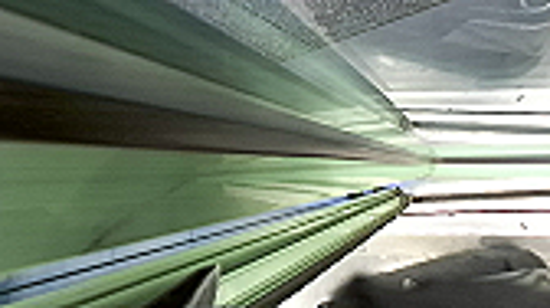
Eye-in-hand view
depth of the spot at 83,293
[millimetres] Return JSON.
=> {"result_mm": 170}
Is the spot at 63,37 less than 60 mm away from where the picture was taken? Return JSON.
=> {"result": false}
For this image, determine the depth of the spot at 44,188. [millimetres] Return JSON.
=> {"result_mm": 116}
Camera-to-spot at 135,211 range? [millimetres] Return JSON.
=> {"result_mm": 142}
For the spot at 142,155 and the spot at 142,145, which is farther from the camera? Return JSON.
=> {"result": "spot at 142,155"}
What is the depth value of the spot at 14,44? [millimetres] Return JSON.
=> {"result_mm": 101}
